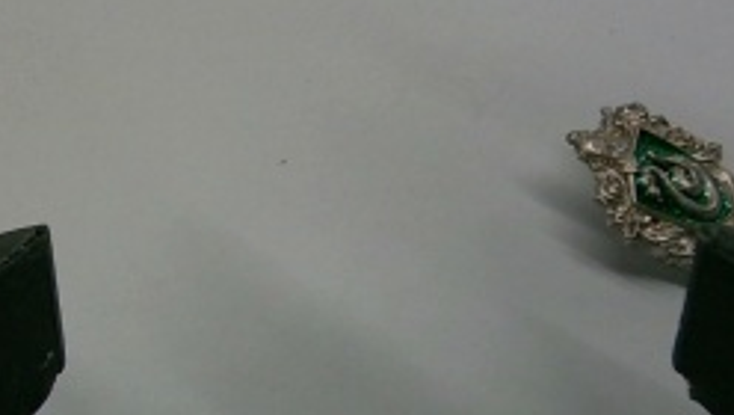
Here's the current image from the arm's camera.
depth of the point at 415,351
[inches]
5.0 in
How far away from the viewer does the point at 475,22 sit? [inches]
6.7 in
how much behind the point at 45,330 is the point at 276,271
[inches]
2.1 in
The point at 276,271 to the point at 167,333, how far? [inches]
1.0 in
